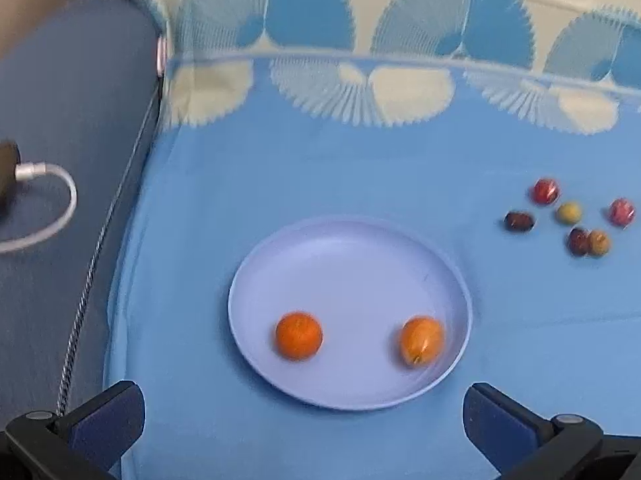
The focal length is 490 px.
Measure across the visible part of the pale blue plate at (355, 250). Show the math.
Real size ≈ 19.8 cm
Opposite edges: (229, 294), (468, 337)
Size in the image = sqrt((468 - 229)^2 + (337 - 294)^2) = 243 px
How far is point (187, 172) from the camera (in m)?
0.553
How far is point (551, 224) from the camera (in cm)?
49.7
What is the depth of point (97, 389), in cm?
33.6
